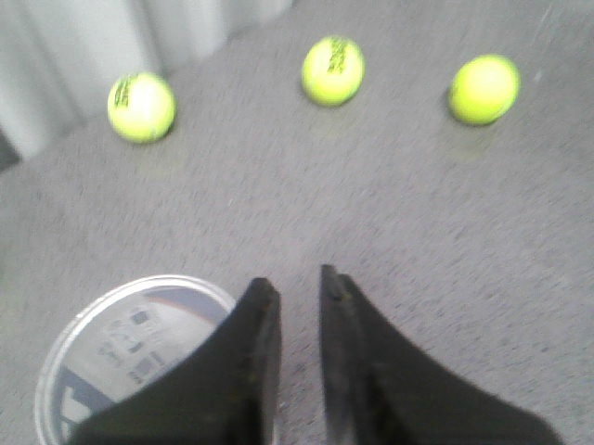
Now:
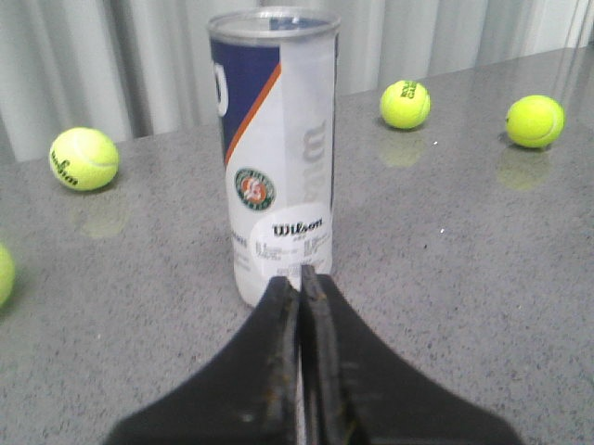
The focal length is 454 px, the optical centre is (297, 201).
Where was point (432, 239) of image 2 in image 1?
hidden
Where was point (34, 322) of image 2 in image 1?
out of view
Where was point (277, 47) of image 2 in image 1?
out of view
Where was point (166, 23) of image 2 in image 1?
out of view
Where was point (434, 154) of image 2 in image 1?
[374, 150]
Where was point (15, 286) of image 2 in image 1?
out of view
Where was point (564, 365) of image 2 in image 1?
out of view
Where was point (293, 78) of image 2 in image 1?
out of view
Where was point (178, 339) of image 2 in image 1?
out of view
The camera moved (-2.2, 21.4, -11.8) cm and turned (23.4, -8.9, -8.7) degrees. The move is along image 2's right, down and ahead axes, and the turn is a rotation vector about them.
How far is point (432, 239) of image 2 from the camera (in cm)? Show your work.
In image 1: hidden, so can't triangulate
Depth ≈ 41.3 cm
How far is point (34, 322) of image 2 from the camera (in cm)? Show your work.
In image 1: out of view, so can't triangulate
Depth ≈ 34.6 cm
